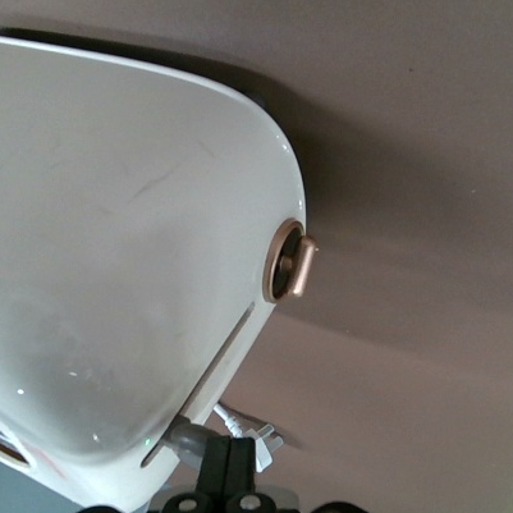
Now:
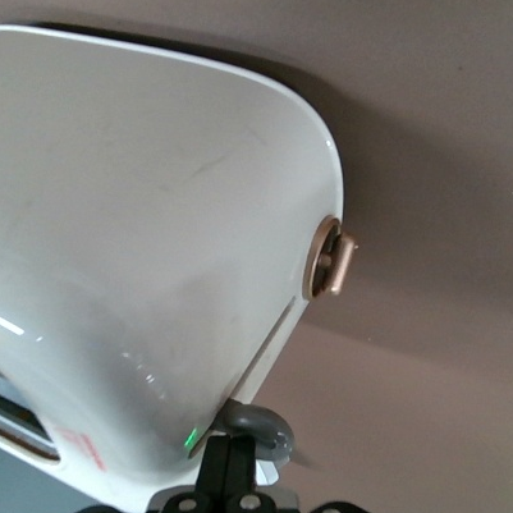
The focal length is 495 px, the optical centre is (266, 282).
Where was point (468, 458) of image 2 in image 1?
[451, 442]
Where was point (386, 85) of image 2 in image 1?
[340, 86]
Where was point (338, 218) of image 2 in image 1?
[299, 219]
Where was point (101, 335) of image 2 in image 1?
[42, 363]
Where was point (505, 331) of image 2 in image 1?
[476, 324]
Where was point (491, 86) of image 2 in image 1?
[442, 87]
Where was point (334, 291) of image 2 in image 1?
[296, 293]
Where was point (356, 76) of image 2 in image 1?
[310, 78]
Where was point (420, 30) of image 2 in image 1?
[368, 32]
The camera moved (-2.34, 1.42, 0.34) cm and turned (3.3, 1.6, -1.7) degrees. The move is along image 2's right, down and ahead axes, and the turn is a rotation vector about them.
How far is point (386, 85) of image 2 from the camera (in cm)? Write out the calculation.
Match in image 1: (340, 86)
Lens distortion: small
Corrected for the turn = (340, 86) rotated by (-3.3, -1.6, 1.7) degrees = (330, 121)
Shift in x = 330 − 386 = -56 px
Pixels from centre = 330 − 266 = 64 px
Depth = (focal length × move right − pixels from centre × move ahead) ÷ shift = (495 × (-2.34) − 64 × 0.34) ÷ (-56) = (-1158.3 − 21.76) ÷ (-56) = -1180.06 ÷ (-56) = 21.1 cm
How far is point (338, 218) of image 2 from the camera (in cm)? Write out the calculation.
Match in image 1: (299, 219)
Lens distortion: small
Corrected for the turn = (299, 219) rotated by (-3.3, -1.6, 1.7) degrees = (286, 249)
Shift in x = 286 − 338 = -52 px
Pixels from centre = 286 − 266 = 20 px
Depth = (focal length × move right − pixels from centre × move ahead) ÷ shift = (495 × (-2.34) − 20 × 0.34) ÷ (-52) = (-1158.3 − 6.8) ÷ (-52) = -1165.1 ÷ (-52) = 22.4 cm
